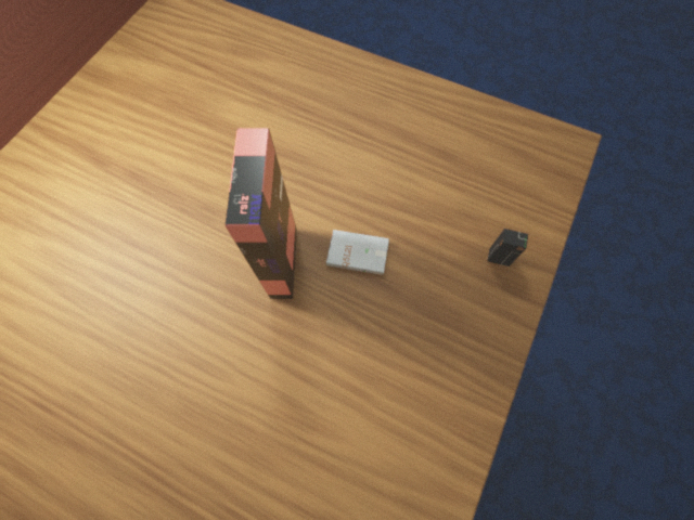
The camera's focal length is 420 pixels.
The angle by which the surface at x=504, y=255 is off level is 90 deg.
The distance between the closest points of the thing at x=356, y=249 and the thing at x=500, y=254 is 5 inches.
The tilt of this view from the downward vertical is 22 deg.
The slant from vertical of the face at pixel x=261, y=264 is 0 deg.
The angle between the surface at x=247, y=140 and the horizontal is 0 deg.
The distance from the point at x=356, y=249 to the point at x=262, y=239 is 7 inches.
